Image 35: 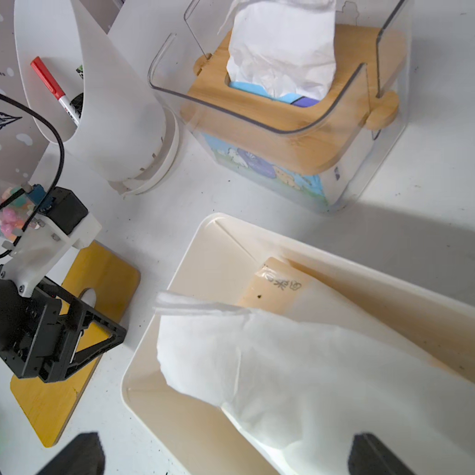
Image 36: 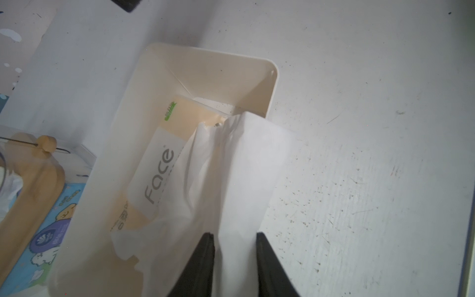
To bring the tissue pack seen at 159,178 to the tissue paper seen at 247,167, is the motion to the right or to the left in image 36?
right
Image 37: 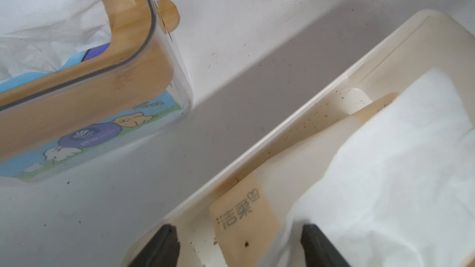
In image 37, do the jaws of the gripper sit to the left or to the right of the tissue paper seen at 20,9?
right
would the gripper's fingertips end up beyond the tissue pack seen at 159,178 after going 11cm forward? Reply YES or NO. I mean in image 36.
YES.
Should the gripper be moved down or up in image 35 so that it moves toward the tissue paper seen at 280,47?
up
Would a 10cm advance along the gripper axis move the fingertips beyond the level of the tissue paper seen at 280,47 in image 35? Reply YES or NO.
NO.
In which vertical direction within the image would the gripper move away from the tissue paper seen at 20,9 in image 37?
down
